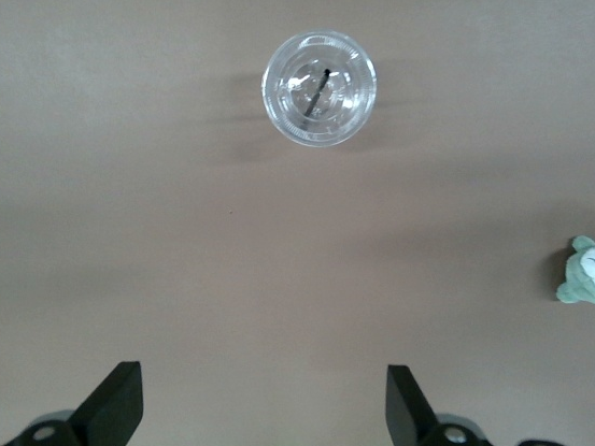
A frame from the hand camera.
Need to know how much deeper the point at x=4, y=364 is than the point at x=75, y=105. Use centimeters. ~10 centimetres
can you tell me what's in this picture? a clear cup with a small dark stick-like thing showing in it and part of a mint green toy sit on a plain beige surface, with two black gripper fingers at the bottom.
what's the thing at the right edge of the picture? it's a light green plush-looking toy, partly cut off by the edge.
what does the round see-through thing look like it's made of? clear plastic or glass
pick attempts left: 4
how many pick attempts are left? 4 attempts
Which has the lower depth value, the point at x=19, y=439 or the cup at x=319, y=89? the point at x=19, y=439
